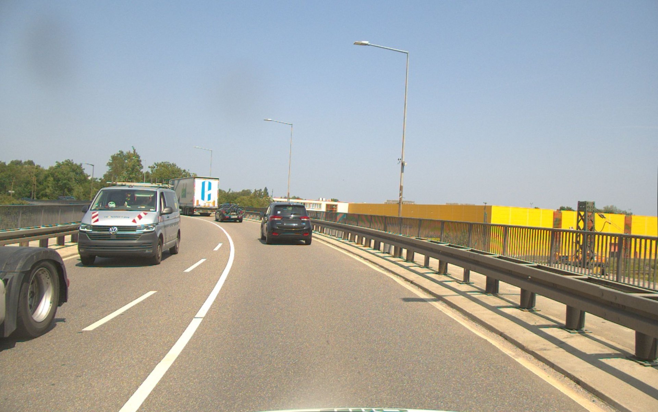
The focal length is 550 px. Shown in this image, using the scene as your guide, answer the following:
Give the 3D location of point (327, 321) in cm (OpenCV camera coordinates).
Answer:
(-9, 147, 721)

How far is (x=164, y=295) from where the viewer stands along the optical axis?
29.6ft

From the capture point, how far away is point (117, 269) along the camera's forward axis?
1263 centimetres

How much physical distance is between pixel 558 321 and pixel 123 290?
6.78 m

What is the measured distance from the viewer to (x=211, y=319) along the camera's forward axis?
23.2 ft

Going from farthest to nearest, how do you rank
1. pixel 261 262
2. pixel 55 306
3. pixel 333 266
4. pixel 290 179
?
pixel 290 179 → pixel 261 262 → pixel 333 266 → pixel 55 306

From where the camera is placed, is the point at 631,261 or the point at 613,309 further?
the point at 631,261

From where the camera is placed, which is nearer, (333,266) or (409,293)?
(409,293)

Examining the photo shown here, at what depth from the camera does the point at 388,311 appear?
790 centimetres

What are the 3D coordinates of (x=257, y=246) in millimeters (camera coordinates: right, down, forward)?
(-2797, 1512, 20072)

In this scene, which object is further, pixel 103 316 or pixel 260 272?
pixel 260 272

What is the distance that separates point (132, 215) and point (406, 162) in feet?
48.9

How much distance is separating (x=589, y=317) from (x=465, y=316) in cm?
155

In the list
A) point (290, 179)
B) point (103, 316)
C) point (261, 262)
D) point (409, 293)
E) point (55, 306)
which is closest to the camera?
point (55, 306)

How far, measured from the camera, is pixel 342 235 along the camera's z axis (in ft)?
81.7

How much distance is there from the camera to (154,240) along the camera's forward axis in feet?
45.7

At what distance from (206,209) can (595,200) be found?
4555 cm

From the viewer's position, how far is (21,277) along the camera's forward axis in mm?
5768

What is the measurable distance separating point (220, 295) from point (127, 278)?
10.2 ft

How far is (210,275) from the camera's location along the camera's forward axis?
37.8 feet

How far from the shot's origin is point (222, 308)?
7.96m

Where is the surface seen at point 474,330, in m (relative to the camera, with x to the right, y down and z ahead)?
(1.71, 1.47, 6.73)

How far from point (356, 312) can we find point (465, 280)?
331 cm
